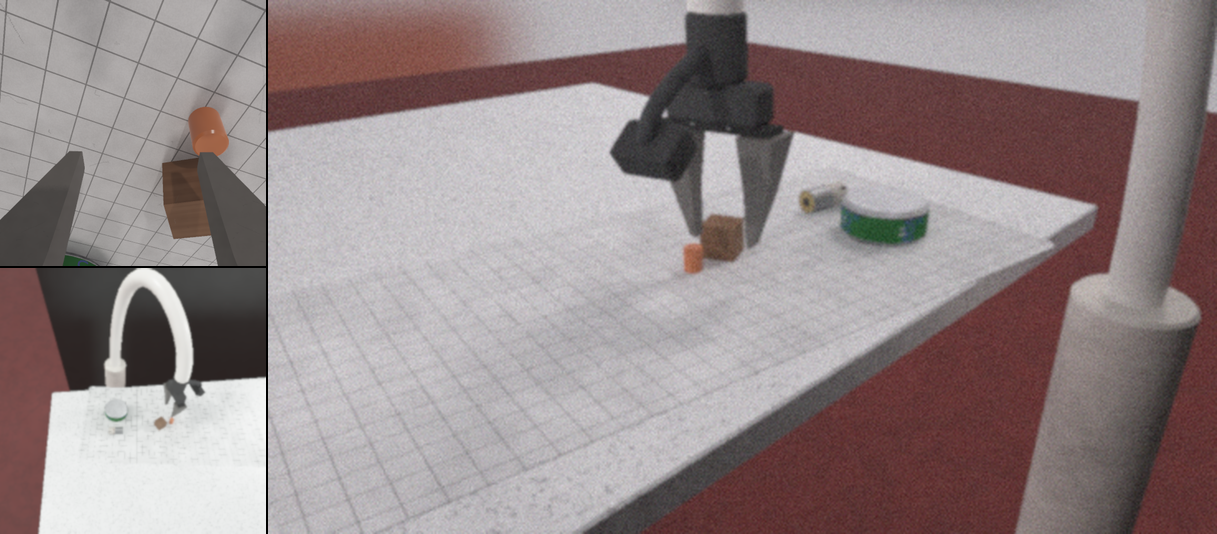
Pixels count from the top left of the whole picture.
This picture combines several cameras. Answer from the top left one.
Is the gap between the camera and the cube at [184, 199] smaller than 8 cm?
nope
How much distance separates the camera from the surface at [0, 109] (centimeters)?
14.7 cm
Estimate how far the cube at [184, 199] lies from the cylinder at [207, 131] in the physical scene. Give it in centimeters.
4.0 cm
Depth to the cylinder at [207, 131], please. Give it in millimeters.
120 mm
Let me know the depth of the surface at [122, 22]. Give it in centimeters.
11.6 cm
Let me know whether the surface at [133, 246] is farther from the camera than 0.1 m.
yep
